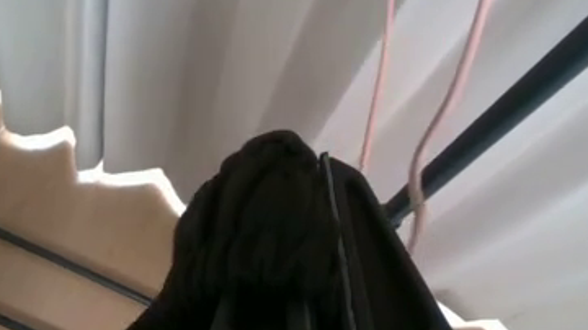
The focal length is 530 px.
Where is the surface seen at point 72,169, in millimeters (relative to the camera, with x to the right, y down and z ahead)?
(-552, 11, 1292)

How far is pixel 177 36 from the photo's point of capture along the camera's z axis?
3.099ft

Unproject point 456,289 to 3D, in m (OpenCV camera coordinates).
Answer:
(0.391, 0.303, 1.268)

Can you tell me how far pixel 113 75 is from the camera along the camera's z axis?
3.314 ft

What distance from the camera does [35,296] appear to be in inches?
43.88

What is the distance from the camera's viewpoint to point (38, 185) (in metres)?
1.241

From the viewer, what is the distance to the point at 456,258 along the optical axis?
1.168 metres

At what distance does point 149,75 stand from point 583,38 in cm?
87.7

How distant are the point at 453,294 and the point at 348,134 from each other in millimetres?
560

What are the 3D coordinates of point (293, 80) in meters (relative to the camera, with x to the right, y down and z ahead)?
(-0.002, -0.149, 0.961)

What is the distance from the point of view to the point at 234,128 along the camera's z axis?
1.099m

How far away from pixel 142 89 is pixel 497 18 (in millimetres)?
661

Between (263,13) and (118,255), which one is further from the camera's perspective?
(118,255)

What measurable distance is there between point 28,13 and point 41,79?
19.0 centimetres

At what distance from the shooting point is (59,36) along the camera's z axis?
1040 mm

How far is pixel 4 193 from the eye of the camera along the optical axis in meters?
1.206

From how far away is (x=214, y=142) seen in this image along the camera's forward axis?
113.9 cm

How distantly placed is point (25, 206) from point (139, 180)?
0.277 metres

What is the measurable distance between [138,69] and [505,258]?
843mm

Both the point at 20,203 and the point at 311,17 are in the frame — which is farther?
the point at 20,203
